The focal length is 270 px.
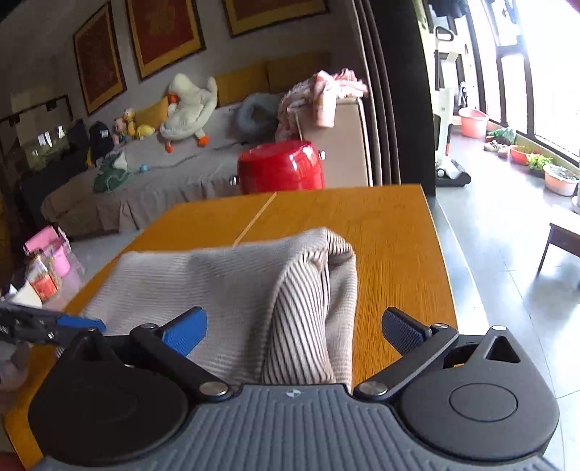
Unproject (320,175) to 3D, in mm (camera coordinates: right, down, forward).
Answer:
(77, -200, 754)

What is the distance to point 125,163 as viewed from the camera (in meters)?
1.86

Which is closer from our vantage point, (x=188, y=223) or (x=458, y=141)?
(x=188, y=223)

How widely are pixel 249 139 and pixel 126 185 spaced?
0.87 metres

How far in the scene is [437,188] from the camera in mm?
1553

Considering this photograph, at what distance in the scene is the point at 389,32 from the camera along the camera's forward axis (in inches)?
36.38

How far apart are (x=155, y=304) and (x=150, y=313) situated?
0.44 inches

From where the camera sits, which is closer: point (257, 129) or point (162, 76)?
point (257, 129)

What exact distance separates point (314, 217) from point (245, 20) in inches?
69.76

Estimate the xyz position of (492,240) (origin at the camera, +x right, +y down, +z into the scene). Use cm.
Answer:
(94.9, -2.7, 103.2)

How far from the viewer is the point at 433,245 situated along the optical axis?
27.6cm

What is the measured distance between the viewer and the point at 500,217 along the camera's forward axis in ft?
3.80

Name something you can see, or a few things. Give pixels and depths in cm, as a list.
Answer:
- wooden table (395,236): 30.6 cm

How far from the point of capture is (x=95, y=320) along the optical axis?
220mm

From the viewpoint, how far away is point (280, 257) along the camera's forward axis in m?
0.21

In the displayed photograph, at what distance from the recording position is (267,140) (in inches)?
56.58

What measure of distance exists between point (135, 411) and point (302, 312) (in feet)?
0.44

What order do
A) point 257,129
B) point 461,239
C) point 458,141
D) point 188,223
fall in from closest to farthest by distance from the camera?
point 188,223, point 461,239, point 257,129, point 458,141
